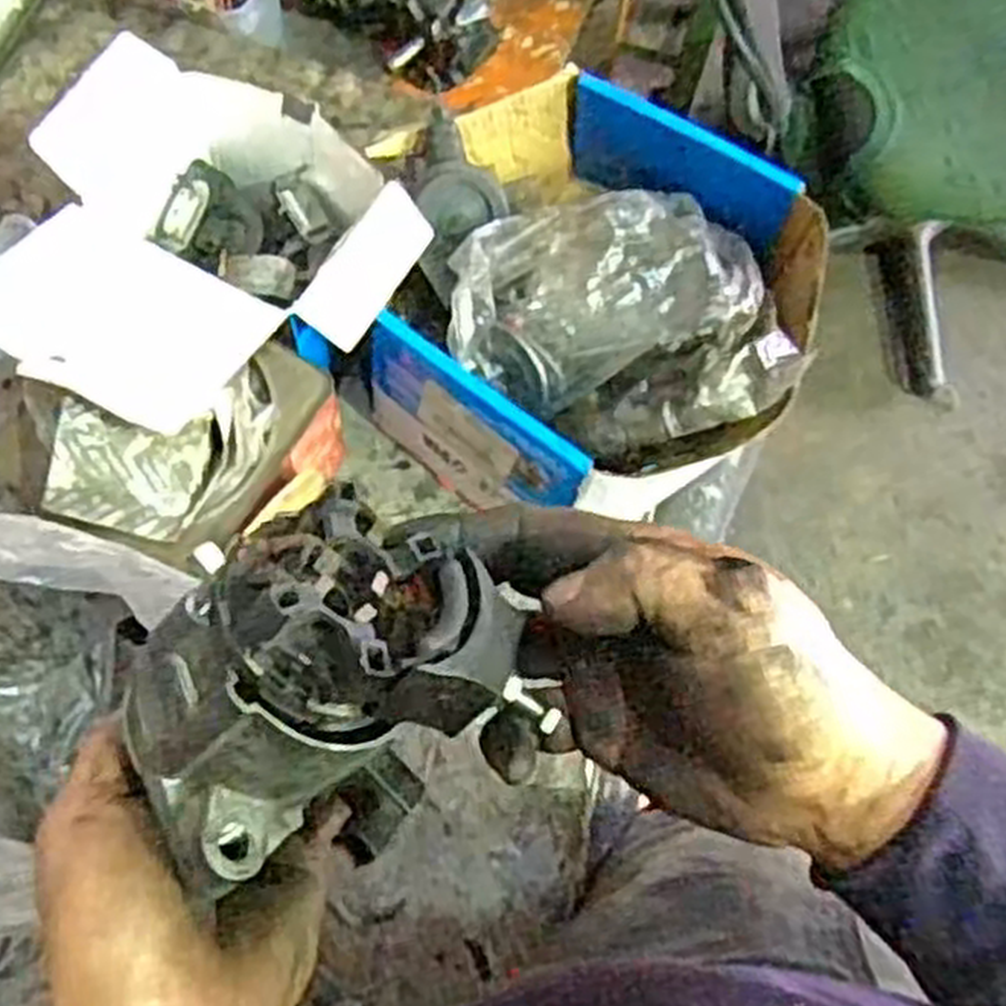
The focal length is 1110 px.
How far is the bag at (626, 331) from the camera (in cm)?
76.4
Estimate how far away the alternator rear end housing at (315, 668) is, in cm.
33.8
